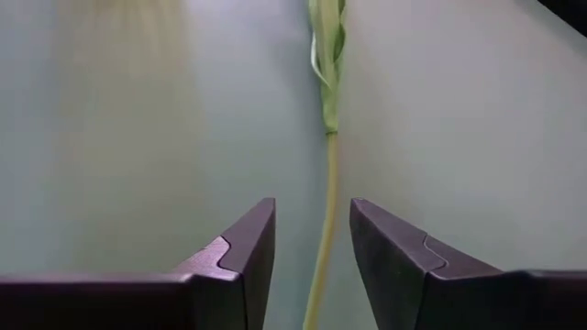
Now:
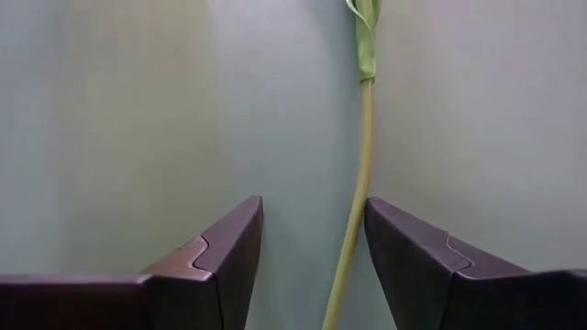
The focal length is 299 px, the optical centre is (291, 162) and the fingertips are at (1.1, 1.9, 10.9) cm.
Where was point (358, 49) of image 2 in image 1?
[322, 108]
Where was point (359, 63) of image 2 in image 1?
[323, 119]
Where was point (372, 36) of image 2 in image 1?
[333, 97]
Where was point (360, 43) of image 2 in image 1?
[325, 103]
